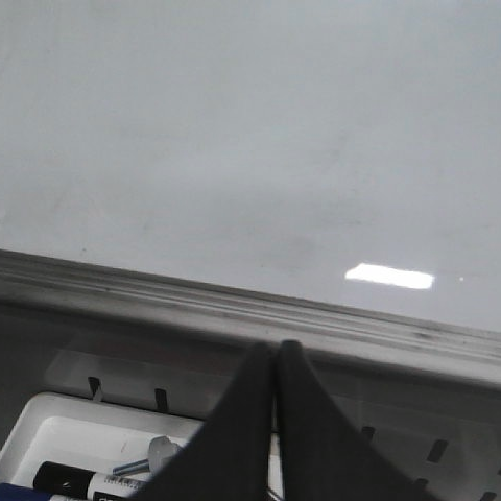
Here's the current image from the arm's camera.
How big is the sideways gap from the hand to the small white tray at (x=58, y=428), and which way?
1: 129 millimetres right 2: 129 millimetres left
Answer: 2: 129 millimetres left
remaining gripper advance to the small white tray at (x=58, y=428)?
1: 154 millimetres 2: 234 millimetres
Answer: 1: 154 millimetres
What's the left-right separation from the fingertips to the marker at (x=58, y=479)?
1: 120 millimetres right 2: 120 millimetres left
Answer: 2: 120 millimetres left
Give the along-axis distance from the fingertip plane to the marker at (x=58, y=479).
1: 125 millimetres 2: 597 millimetres 3: 274 millimetres
Answer: 1: 125 millimetres
